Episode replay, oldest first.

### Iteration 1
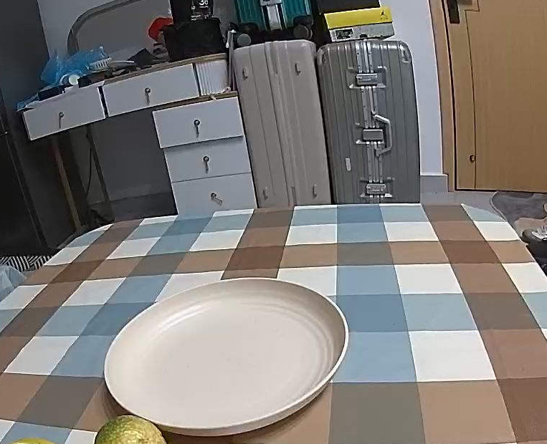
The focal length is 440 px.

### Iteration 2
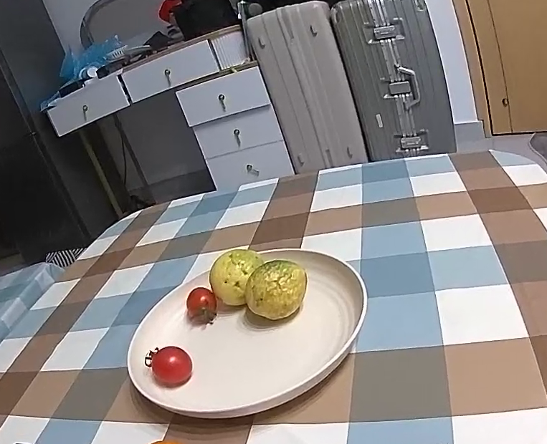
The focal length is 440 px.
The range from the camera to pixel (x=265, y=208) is 0.6 m.
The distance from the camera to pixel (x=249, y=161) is 2.0 m.

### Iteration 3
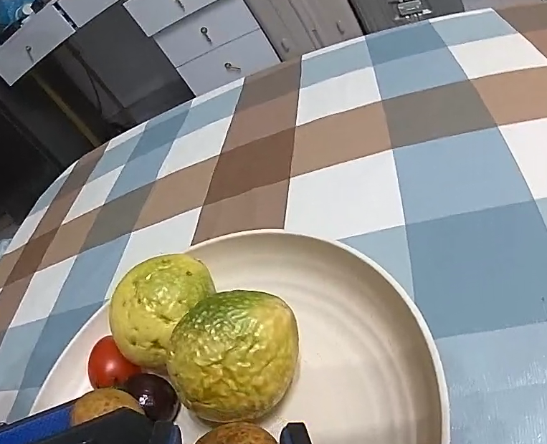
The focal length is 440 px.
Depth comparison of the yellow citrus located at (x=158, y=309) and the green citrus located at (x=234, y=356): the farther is the yellow citrus.
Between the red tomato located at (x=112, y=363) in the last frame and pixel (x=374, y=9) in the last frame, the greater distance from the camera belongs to pixel (x=374, y=9) in the last frame.
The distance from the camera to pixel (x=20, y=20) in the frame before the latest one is 1.9 m.
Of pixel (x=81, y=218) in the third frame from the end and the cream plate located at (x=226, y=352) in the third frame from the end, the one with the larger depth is pixel (x=81, y=218) in the third frame from the end.
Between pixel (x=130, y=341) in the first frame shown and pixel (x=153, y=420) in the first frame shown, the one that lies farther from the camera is pixel (x=130, y=341) in the first frame shown.
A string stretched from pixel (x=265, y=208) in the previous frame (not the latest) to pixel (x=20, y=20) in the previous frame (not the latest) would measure 2.2 m.
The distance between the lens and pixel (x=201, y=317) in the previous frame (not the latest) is 0.4 m.
